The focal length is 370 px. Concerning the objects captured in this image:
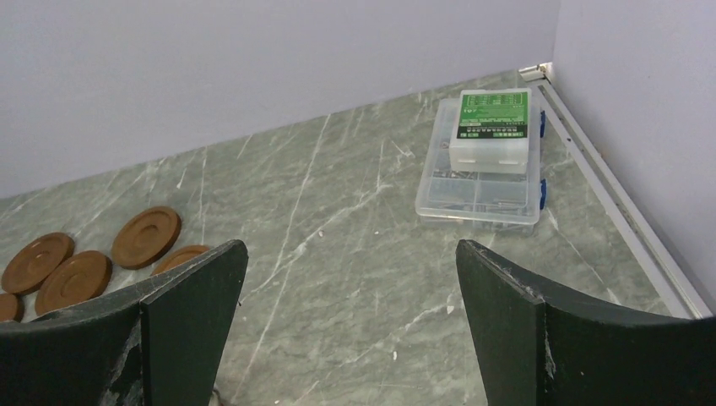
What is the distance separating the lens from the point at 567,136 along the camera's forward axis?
500 mm

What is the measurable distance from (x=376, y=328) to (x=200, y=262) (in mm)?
309

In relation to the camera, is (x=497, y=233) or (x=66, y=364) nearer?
(x=66, y=364)

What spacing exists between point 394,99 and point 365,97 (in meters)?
0.05

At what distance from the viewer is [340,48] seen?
1.869 feet

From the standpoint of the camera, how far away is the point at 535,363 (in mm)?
81

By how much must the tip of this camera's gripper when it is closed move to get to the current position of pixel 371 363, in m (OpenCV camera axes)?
(0.013, 0.146, 0.223)

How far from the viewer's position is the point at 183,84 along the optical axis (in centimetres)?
59.6

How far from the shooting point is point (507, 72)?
0.61 m

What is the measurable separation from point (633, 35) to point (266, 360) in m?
0.53

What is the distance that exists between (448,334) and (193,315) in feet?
1.03

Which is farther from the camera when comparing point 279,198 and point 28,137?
point 28,137

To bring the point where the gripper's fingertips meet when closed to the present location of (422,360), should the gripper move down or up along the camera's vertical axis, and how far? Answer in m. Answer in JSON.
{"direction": "down", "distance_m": 0.139}

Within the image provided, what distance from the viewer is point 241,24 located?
0.54 meters

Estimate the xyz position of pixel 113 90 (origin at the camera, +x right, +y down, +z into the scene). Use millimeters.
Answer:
(-412, -182, 595)

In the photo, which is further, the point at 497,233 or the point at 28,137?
the point at 28,137

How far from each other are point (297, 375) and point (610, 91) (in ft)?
1.65

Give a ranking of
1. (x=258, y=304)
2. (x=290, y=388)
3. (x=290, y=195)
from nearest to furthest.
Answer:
1. (x=290, y=388)
2. (x=258, y=304)
3. (x=290, y=195)

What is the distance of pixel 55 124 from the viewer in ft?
2.09

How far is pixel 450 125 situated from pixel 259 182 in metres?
0.31

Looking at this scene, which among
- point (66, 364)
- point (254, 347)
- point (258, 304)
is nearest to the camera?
point (66, 364)

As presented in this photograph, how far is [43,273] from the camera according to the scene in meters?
0.56

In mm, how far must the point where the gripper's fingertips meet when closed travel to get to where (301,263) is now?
334

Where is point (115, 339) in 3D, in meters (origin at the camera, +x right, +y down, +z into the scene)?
(-0.050, 0.028, 0.073)

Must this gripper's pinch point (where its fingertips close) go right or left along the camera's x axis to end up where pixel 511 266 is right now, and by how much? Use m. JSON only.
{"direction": "right", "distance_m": 0.049}

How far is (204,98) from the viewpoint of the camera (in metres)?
0.62

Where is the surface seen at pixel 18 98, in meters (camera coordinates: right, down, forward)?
(-0.570, -0.169, 0.597)
